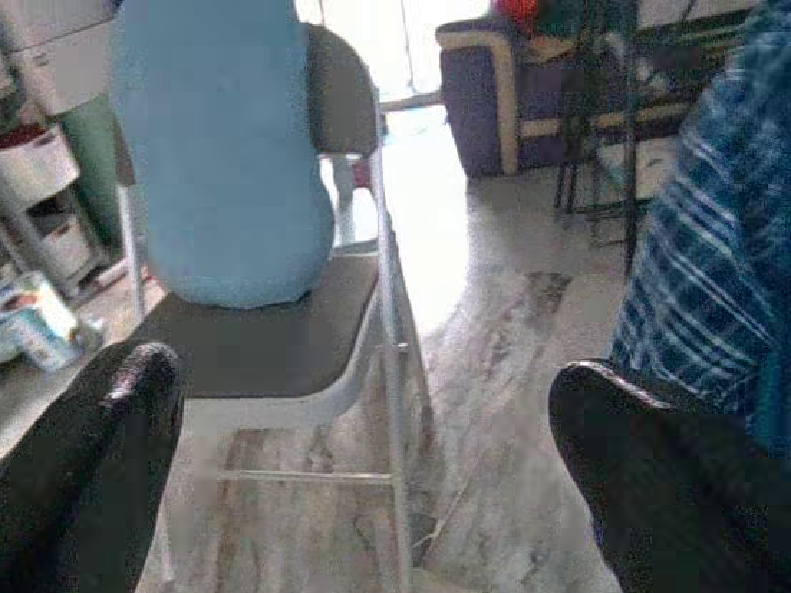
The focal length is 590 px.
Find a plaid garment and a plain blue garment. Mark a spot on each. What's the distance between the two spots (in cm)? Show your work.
Plaid garment: at (709, 286), depth ~ 27.2 cm
Plain blue garment: at (208, 89), depth ~ 74.8 cm
Difference in the image plane ~ 45.5 cm
Depth difference = 74.8 - 27.2 = 47.6 cm
Straight-line distance = sqrt(difference in the image plane**2 + depth difference**2) = sqrt(45.5**2 + 47.6**2) = 65.8 cm
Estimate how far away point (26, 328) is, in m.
1.449
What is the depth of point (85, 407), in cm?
7.3
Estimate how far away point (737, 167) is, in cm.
26.0
